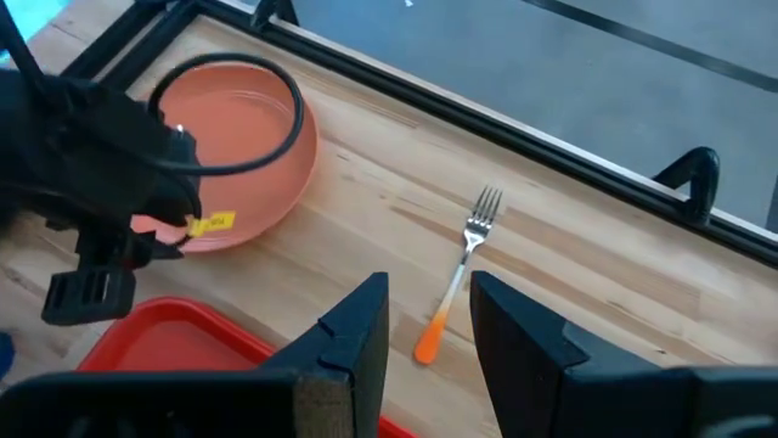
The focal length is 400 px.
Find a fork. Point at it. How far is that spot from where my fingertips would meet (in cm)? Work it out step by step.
Where the fingertips would meet: pixel (432, 288), depth ≈ 10.9 cm
Fork: pixel (484, 211), depth ≈ 46.1 cm
Ahead = object depth - fingertip depth = 46.1 - 10.9 = 35.2 cm
Right of the fingertips ≈ 9.5 cm
Down from the fingertips ≈ -3.0 cm
Distance = sqrt(ahead^2 + right^2 + down^2) = sqrt(35.2^2 + 9.5^2 + (-3.0)^2) = 36.6 cm
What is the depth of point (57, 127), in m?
0.180
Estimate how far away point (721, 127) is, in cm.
151.8
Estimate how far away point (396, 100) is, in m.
0.522
